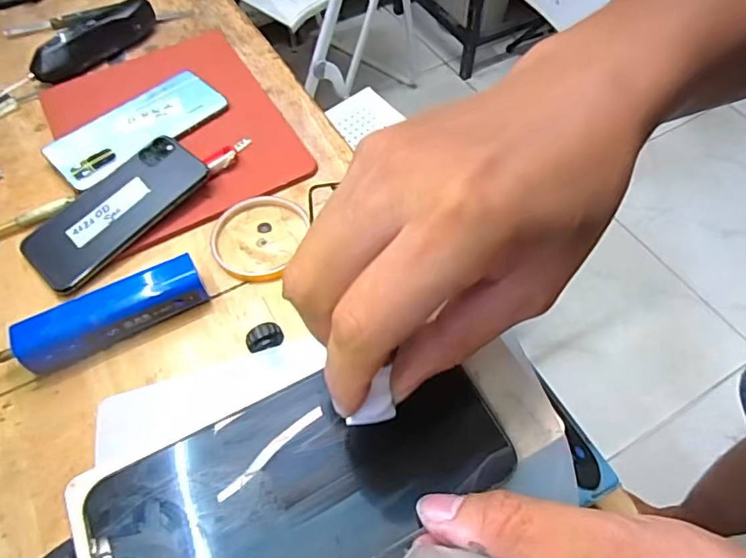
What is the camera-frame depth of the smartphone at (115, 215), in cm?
44.8
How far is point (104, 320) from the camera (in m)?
0.373
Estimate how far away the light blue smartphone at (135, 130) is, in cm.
50.4
